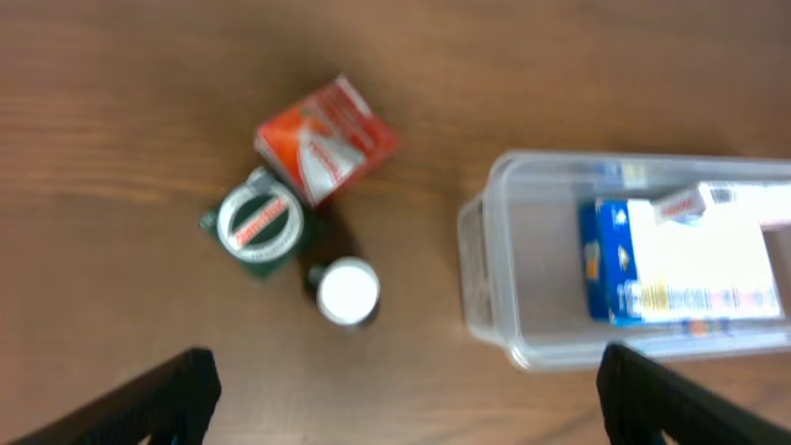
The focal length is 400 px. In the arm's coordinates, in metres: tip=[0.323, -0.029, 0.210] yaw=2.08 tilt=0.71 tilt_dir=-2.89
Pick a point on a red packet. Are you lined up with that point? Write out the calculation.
Red packet: pixel (325, 141)
Spot straight below the gripper: (333, 330)
Gap right in the picture: about -0.014 m
Gap up in the picture: about 0.137 m
Picture right, in the arm's axes = (cos(yaw), sin(yaw)) = (cos(2.08), sin(2.08)) = (-0.487, 0.873)
Picture up, in the arm's axes = (-sin(yaw), cos(yaw)) = (-0.873, -0.487)
Move = gap right * picture right + gap up * picture up = -0.014 * (-0.487, 0.873) + 0.137 * (-0.873, -0.487) = (-0.113, -0.079) m
Goal = tip + move = (0.323, -0.029) + (-0.113, -0.079) = (0.210, -0.108) m
Length of the move = sqrt((-0.113)^2 + (-0.079)^2) = 0.138 m
Lined up (within 0.02 m)? 0.138 >= 0.02, so no
